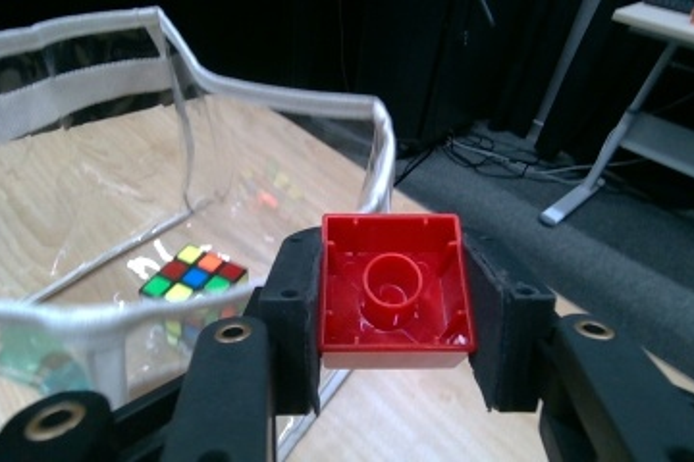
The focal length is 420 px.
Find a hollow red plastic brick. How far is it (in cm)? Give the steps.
Location: (396, 318)
Edges: (397, 214), (397, 366)
Apparent span = 366 - 214 = 152 px
Real span ~ 3.5 cm
Depth = focal length * real span / apparent span = 420 * 3.5 / 152 = 9.7 cm
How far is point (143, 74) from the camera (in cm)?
32.7
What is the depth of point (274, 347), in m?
0.071
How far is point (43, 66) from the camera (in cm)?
26.5
